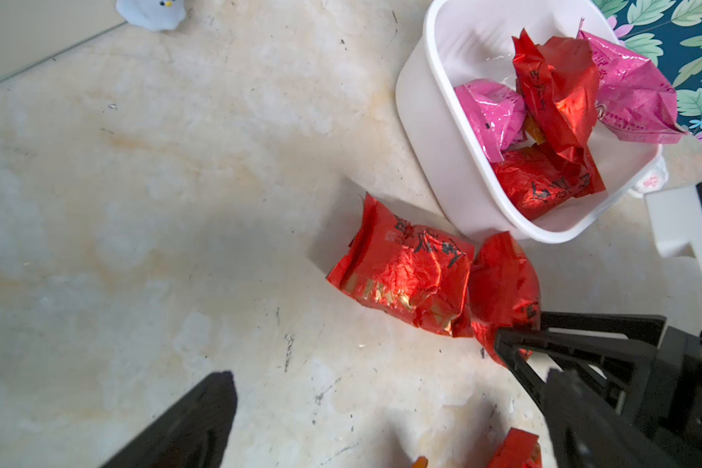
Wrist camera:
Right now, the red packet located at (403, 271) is 83 mm from the gripper tips.
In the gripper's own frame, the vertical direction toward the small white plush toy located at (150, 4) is up.
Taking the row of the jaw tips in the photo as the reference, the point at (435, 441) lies below it.
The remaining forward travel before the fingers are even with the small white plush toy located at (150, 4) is 116 mm.
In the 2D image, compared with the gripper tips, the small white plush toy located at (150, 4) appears higher.
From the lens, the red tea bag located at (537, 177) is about 243 mm away.
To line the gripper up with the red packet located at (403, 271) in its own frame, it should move 3 mm to the right and 24 mm down.
